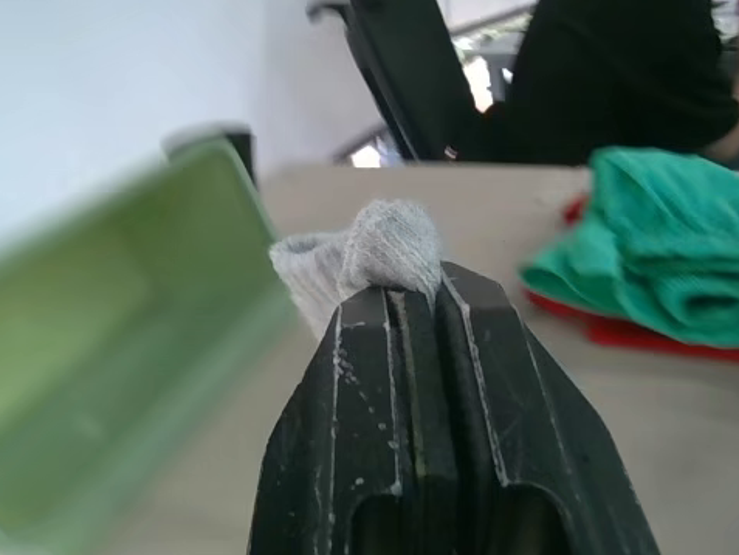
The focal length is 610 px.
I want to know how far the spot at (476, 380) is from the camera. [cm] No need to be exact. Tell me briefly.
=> The camera sees the spot at (476, 380) at a depth of 7 cm.
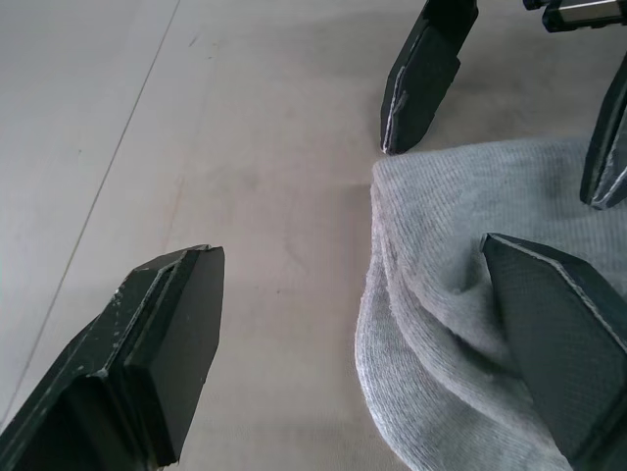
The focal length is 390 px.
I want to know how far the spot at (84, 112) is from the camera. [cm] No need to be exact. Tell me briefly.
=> The camera sees the spot at (84, 112) at a depth of 19 cm.
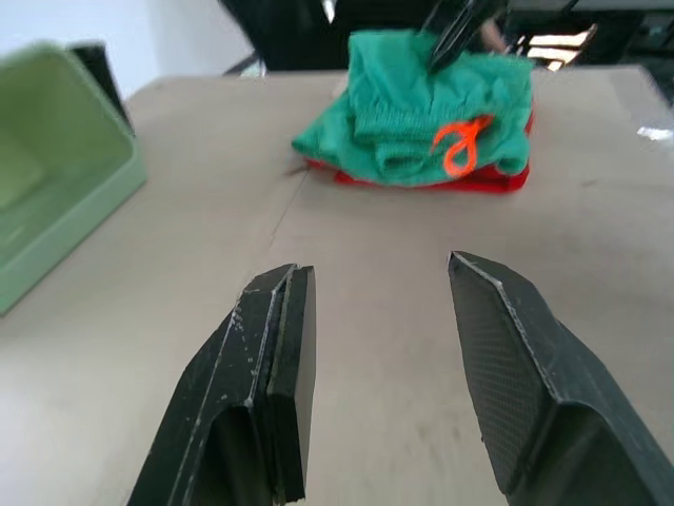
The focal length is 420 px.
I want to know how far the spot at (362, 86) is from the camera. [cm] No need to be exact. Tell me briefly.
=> The camera sees the spot at (362, 86) at a depth of 39 cm.
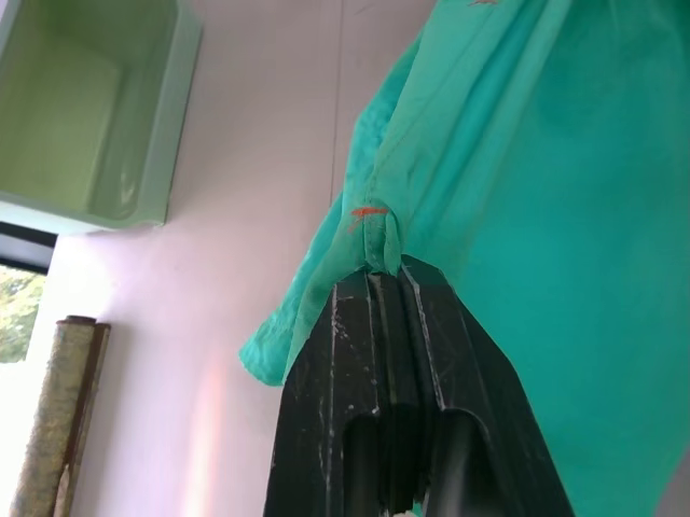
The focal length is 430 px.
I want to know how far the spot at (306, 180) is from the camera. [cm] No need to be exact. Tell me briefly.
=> The camera sees the spot at (306, 180) at a depth of 34 cm.
